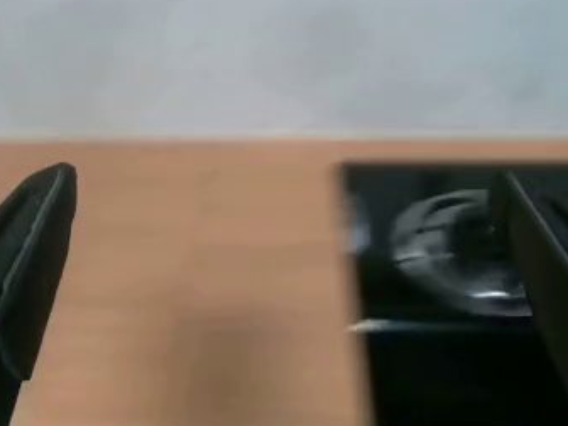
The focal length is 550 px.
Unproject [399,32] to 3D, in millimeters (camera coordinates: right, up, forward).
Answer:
(151, 237, 731)

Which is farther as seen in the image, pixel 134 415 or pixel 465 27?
pixel 465 27

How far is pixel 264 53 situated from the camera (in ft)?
2.467

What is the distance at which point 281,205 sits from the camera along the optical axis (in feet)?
2.406

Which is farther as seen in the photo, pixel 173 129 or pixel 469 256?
pixel 173 129

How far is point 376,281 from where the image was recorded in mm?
626

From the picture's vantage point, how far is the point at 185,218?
71.5cm

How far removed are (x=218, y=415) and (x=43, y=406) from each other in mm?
166

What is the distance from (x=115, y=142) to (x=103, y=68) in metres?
0.127

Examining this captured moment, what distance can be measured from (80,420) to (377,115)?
562 mm

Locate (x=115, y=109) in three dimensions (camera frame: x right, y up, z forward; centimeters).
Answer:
(-25.4, 15.6, 81.1)

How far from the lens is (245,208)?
0.728 metres

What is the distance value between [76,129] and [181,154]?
173 millimetres

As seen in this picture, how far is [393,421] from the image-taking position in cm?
50.1

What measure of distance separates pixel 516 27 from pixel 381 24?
0.568 ft

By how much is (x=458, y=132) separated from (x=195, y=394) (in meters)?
0.548

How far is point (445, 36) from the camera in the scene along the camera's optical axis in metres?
0.735

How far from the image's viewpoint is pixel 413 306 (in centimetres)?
59.8

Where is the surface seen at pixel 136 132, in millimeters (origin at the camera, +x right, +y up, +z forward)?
(-230, 124, 841)

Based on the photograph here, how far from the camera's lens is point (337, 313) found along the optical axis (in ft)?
1.948

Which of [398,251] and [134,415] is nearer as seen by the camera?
[134,415]
